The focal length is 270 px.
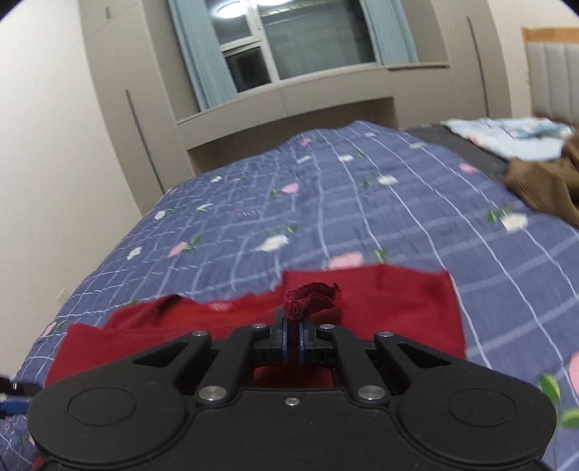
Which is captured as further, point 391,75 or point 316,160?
point 391,75

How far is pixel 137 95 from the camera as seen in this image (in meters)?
1.366

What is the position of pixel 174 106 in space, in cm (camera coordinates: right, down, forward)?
(-79.6, -96.0, 149.6)

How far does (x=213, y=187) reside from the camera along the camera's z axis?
90.2 centimetres

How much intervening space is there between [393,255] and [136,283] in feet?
1.421

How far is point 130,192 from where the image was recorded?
171.2cm

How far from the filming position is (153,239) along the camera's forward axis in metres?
0.617

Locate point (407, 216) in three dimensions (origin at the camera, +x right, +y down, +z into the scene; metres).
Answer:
(0.164, -0.049, 0.365)

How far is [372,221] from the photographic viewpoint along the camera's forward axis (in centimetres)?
38.0

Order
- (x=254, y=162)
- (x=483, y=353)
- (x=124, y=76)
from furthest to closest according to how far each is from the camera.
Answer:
(x=124, y=76), (x=254, y=162), (x=483, y=353)

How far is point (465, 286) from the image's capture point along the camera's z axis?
0.734 ft

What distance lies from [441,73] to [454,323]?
184.6 centimetres

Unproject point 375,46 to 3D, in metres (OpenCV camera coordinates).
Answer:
(0.632, -1.572, 1.579)

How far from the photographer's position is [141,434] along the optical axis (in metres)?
0.038

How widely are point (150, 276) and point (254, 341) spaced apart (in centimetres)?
42.6

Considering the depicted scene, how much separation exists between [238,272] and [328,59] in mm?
2287

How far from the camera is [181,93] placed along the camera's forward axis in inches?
63.08

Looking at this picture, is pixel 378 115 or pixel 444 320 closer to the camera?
pixel 444 320

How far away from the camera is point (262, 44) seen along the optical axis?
1755 millimetres

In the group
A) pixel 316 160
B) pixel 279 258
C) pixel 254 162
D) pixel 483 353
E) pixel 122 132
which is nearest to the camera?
pixel 483 353

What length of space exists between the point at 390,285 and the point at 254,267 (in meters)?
0.203

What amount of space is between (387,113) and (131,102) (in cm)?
171.0

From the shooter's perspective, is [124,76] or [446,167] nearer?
[446,167]
